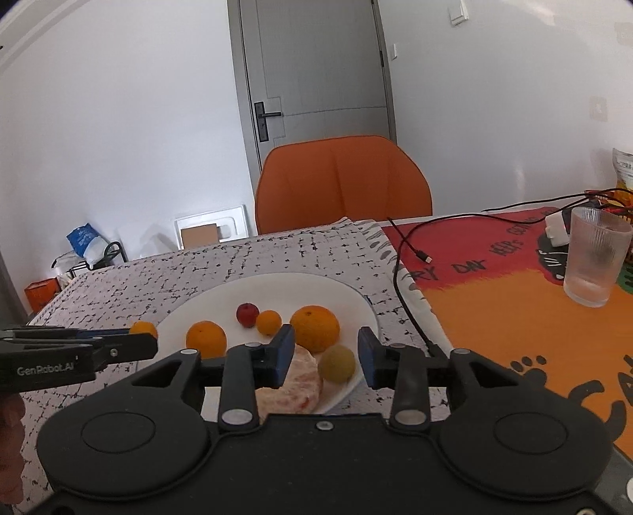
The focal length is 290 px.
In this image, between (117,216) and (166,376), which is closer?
(166,376)

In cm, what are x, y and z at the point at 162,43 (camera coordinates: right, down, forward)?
(-98.3, -131.4, 121.1)

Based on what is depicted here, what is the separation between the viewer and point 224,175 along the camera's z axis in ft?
5.334

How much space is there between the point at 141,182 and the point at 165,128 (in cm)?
37.9

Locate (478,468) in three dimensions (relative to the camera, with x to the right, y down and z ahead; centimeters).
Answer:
(2.7, 3.7, 3.7)

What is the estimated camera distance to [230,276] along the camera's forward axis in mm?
406

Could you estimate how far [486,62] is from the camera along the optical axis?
66.6 cm

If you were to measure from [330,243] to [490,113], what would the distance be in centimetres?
74.1

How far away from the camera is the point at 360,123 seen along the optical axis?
1.599m

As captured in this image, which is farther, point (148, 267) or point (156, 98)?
point (156, 98)

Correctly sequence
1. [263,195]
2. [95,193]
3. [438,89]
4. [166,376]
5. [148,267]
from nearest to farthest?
1. [166,376]
2. [148,267]
3. [263,195]
4. [438,89]
5. [95,193]

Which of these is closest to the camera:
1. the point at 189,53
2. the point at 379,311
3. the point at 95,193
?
the point at 379,311

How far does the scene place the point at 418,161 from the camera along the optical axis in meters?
1.410

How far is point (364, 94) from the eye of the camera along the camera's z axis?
1528mm

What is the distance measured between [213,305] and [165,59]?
5.874 ft

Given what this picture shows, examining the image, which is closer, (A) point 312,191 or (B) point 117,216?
(A) point 312,191

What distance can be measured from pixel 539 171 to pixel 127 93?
208.8 cm

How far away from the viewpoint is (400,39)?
119.3 centimetres

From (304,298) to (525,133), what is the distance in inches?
30.10

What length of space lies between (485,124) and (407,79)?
0.689 metres

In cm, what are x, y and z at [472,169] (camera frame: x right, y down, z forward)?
(53.9, -33.5, 95.0)

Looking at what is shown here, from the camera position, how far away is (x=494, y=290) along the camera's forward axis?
31.0cm

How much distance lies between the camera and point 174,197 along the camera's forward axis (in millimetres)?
1632
